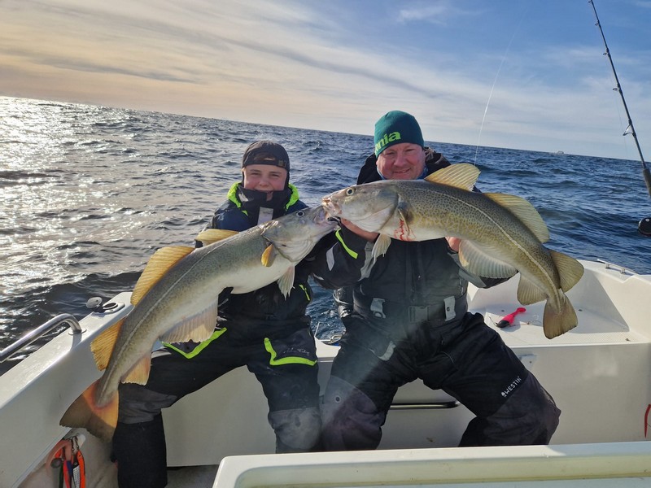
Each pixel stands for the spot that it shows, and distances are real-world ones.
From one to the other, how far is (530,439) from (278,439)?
1.68 metres

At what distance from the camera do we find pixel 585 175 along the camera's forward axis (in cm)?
3419

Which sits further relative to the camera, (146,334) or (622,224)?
(622,224)

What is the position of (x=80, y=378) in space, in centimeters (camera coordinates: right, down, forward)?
(-165, 91, 287)

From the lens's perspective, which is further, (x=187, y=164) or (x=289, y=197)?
(x=187, y=164)

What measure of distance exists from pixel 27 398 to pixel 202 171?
18.9 metres

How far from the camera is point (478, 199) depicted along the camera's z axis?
2658 millimetres

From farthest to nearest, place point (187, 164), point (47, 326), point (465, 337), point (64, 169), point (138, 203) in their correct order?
point (187, 164)
point (64, 169)
point (138, 203)
point (465, 337)
point (47, 326)

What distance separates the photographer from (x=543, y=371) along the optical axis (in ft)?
11.5

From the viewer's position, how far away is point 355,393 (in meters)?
2.90

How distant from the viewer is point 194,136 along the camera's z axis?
137ft

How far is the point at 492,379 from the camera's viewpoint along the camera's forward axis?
9.68ft

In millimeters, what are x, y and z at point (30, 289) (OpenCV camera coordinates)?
(-4854, 757, 7016)

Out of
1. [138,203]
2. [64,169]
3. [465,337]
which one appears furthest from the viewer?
[64,169]

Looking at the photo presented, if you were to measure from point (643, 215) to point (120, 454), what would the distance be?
20.2 m

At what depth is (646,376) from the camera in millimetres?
3584

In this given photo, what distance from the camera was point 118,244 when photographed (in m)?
9.31

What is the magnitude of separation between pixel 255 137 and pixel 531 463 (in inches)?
2006

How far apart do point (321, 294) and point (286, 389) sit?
12.9ft

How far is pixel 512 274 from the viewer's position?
2.80 meters

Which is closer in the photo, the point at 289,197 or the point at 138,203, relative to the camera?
the point at 289,197

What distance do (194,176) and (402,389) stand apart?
1705 centimetres

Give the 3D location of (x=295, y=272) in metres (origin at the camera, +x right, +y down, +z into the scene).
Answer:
(-0.23, 0.22, 3.33)
